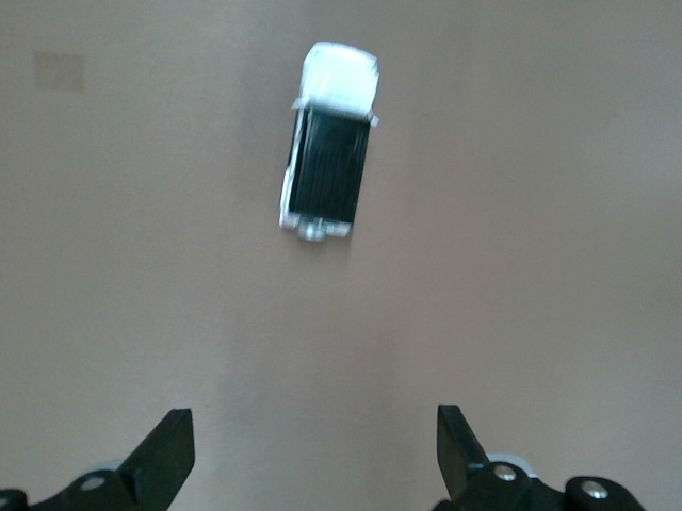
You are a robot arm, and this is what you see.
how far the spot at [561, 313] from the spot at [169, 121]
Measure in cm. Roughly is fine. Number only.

35

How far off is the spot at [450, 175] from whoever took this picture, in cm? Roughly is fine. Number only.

33

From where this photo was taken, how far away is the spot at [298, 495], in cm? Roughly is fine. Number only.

34

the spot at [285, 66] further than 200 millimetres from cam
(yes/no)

Yes.

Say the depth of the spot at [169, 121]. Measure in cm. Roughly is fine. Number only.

28

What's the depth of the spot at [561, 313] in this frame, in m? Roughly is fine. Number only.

0.36

